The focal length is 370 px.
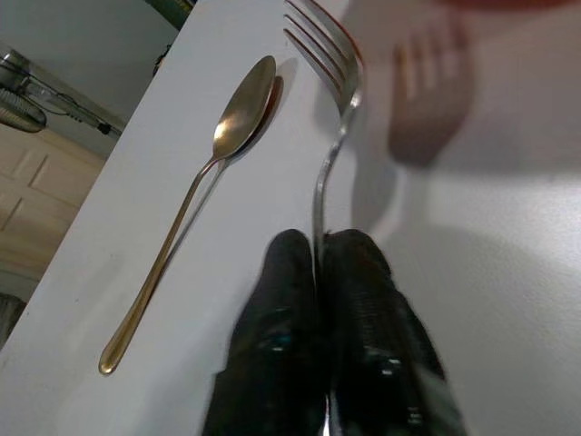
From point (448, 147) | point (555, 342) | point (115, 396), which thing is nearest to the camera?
point (555, 342)

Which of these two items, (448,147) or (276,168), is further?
(276,168)

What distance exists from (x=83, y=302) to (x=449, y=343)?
0.247 meters

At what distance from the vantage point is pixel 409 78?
133mm

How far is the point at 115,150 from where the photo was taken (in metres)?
0.376

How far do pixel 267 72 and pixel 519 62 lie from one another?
0.124 metres

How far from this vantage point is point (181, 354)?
0.505 ft

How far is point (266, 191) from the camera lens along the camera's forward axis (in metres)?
0.164

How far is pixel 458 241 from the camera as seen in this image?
0.316 ft

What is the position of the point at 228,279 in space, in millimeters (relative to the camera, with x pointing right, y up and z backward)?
(-27, -27, -155)

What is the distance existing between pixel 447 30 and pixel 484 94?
0.037 metres

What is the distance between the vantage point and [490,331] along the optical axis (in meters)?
0.082

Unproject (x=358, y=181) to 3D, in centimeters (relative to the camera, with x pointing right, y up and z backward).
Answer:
(2.3, 1.2, -12.8)

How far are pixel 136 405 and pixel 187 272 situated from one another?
0.060m

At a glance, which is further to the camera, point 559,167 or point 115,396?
point 115,396

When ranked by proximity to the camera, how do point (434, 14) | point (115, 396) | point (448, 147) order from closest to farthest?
1. point (448, 147)
2. point (434, 14)
3. point (115, 396)

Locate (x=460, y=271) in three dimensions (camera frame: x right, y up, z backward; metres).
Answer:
(0.042, -0.014, -0.093)

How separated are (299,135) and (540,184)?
99 mm

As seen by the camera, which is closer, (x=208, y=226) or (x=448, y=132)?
(x=448, y=132)

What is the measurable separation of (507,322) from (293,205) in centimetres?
8.4

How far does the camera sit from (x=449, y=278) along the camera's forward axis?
0.093 metres

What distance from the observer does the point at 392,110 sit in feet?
0.434

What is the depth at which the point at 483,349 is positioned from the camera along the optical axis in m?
0.081
